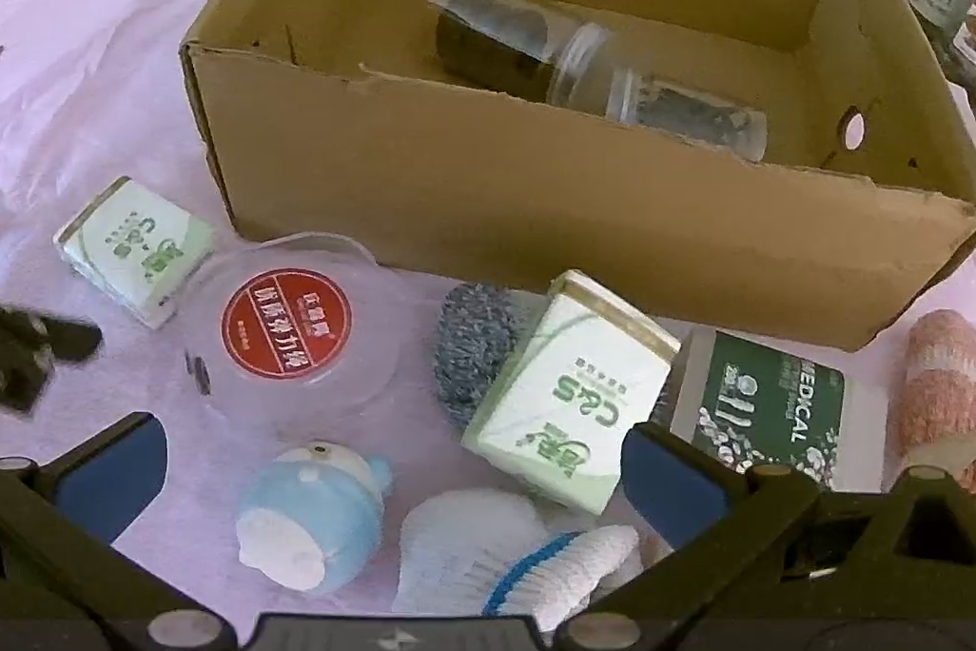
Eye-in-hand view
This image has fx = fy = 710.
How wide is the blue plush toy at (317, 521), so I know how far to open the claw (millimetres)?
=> ~44 mm
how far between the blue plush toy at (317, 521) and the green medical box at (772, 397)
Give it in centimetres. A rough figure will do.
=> ~16 cm
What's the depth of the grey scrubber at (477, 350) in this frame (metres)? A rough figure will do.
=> ~0.23 m
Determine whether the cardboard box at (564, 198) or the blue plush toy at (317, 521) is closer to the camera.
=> the blue plush toy
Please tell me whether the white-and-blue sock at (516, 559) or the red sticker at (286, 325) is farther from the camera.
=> the red sticker
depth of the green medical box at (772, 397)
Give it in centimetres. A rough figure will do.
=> ~22 cm
